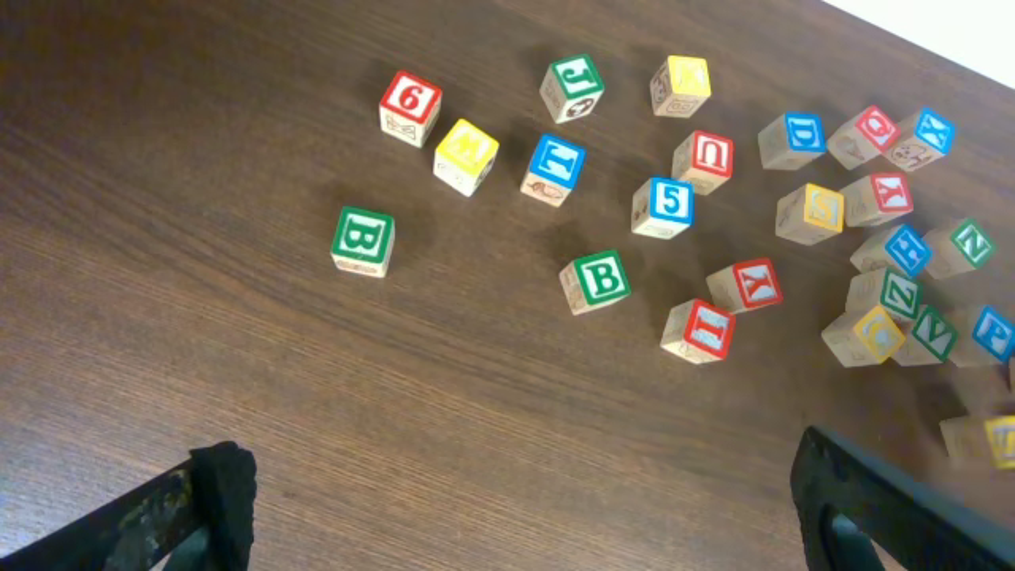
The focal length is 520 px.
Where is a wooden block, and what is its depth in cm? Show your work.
Location: (812, 206)
Edge pixels: (809, 184), (809, 245)
Size in pixels = 245 − 184 = 61 px
Actual size ≈ 4.5 cm
Distance from the camera = focal length × actual size ÷ size in pixels = 520 × 4.5 ÷ 61 = 38.4 cm
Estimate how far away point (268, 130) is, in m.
0.335
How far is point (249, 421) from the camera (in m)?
0.291
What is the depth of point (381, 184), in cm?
34.0
